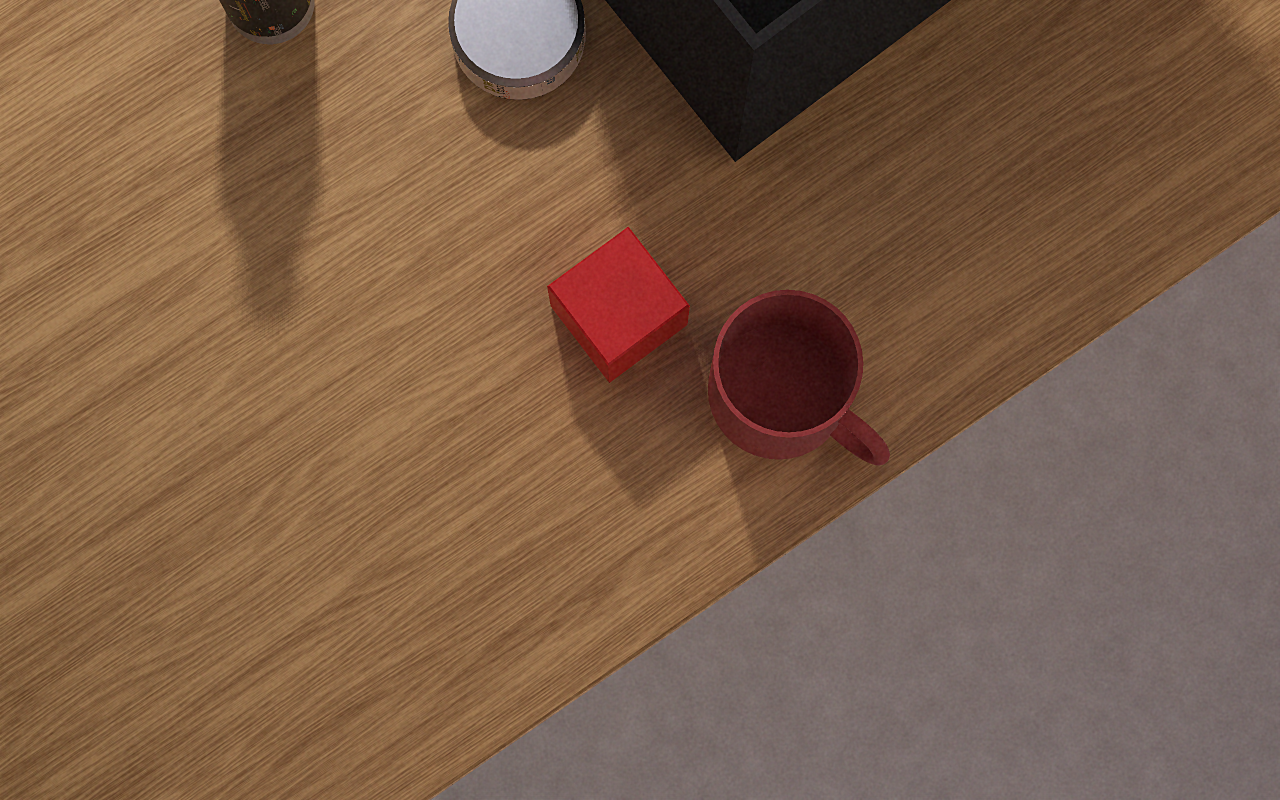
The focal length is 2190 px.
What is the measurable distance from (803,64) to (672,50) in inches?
3.74

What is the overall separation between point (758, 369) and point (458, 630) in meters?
0.24

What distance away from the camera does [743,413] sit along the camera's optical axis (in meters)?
1.35

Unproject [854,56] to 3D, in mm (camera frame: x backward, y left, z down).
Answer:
(-1351, -132, -212)

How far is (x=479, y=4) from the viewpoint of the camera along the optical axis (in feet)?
4.47

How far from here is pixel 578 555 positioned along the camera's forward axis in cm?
134.2

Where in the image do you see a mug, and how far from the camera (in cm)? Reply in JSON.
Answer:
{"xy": [790, 379], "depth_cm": 135.7}

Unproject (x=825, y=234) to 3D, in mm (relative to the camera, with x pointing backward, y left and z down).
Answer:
(-1376, -116, -104)

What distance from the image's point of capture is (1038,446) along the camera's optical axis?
2.30 m

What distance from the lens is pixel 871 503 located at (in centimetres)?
229.3

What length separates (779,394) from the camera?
135.5 cm

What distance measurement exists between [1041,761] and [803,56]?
1188 mm

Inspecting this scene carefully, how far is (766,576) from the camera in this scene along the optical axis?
2280 mm

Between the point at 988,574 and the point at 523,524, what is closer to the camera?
the point at 523,524

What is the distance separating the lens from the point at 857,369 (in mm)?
1269

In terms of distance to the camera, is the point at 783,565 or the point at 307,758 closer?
the point at 307,758

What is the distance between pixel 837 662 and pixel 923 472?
0.22 metres
